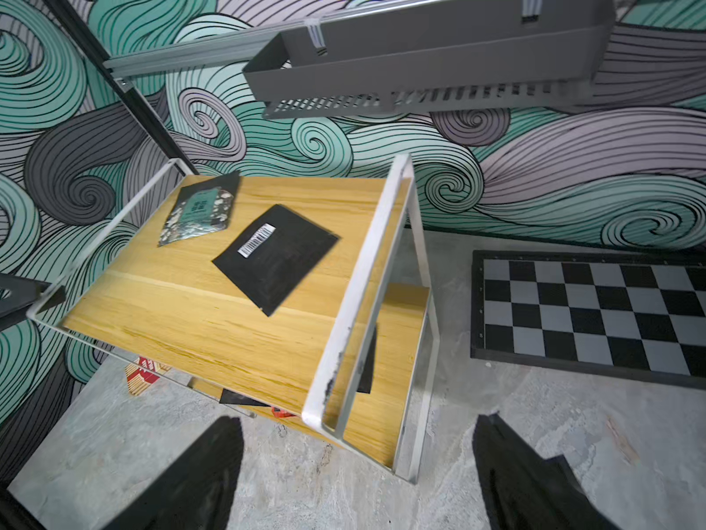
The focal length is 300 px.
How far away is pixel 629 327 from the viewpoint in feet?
1.39

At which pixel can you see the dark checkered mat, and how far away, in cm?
(617, 312), 43.7 cm

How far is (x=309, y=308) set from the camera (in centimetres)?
21.1

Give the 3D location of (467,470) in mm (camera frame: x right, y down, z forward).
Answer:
(155, 260, 408)

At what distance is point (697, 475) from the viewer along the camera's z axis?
0.35 metres

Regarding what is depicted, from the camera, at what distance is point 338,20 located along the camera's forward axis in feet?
1.32

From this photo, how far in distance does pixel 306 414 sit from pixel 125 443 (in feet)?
2.03

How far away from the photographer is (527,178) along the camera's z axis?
1.774ft

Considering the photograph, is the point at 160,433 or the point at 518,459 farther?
the point at 160,433

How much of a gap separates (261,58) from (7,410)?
0.78 metres

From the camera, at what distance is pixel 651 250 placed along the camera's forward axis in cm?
55.5

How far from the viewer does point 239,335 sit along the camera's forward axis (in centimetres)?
21.2

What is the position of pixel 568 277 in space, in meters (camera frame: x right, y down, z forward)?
(0.347, 0.019, 0.482)

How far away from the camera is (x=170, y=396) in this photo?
58.5 centimetres

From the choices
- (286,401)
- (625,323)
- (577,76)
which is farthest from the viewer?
(625,323)

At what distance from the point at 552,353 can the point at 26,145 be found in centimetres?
97.7

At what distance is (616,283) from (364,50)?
0.50 metres

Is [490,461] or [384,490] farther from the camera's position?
[384,490]
